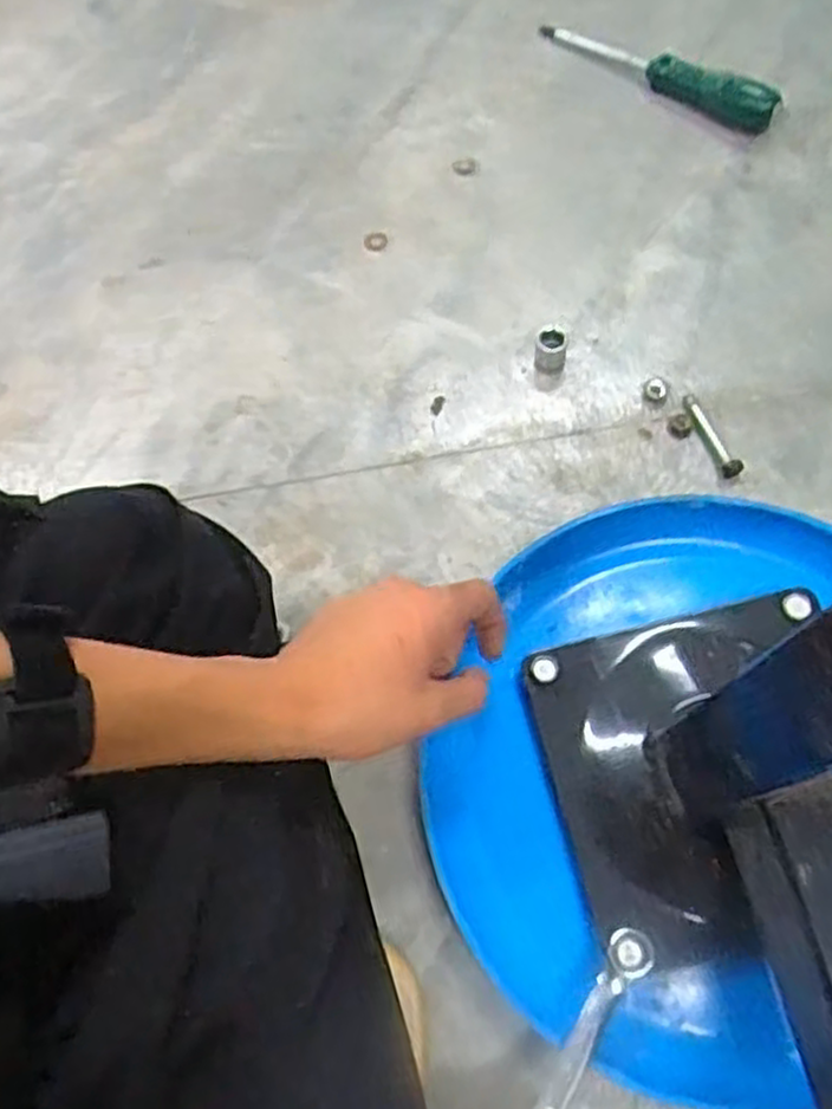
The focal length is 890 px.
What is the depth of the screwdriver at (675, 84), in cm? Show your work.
Edges: (539, 33), (775, 113)
Real span across the view ~ 18.2 cm
Span in the image = sqrt((775 - 539)**2 + (113 - 33)**2) = 249 px
Depth = focal length * real span / span in the image = 890 * 18.2 / 249 = 65.1 cm
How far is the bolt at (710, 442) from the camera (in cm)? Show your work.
Edges: (683, 396), (737, 478)
Real span across the view ~ 5.9 cm
Span in the image = sqrt((737 - 683)**2 + (478 - 396)**2) = 98 px
Depth = focal length * real span / span in the image = 890 * 5.9 / 98 = 53.6 cm
